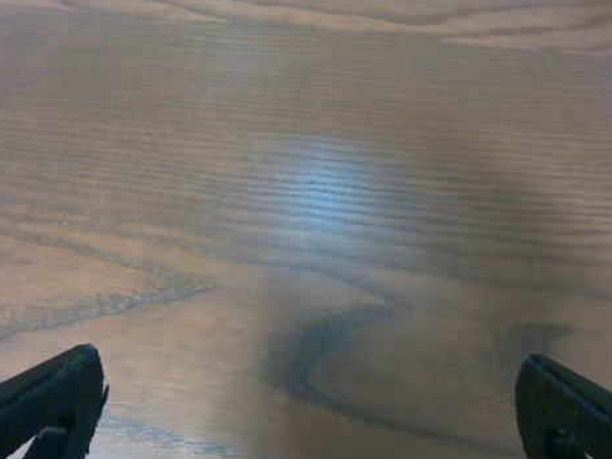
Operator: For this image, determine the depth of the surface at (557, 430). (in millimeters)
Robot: 80 millimeters
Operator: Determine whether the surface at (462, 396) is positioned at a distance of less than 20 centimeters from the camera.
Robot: yep
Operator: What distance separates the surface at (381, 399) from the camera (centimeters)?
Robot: 17.2 centimeters
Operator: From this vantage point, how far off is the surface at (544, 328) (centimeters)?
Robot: 18.6 centimeters
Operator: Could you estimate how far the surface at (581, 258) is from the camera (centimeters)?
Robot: 20.1 centimeters
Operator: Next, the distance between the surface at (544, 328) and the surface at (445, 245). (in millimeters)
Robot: 55 millimeters
